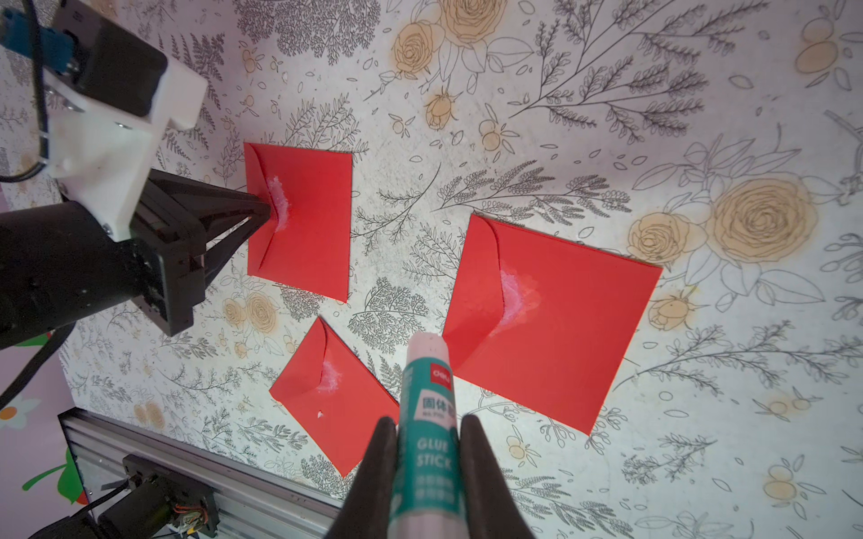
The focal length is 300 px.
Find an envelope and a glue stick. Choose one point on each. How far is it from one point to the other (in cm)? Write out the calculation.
Envelope: at (549, 300), depth ≈ 18.8 cm
Glue stick: at (427, 508), depth ≈ 6.0 cm
Difference across the image ≈ 8.1 cm
Depth difference = 18.8 − 6.0 = 12.8 cm
Distance = √(difference across the image² + depth difference²) = √(8.1² + 12.8²) = 15.1 cm
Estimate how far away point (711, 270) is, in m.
0.155
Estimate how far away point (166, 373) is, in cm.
37.8
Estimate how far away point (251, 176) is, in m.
0.259
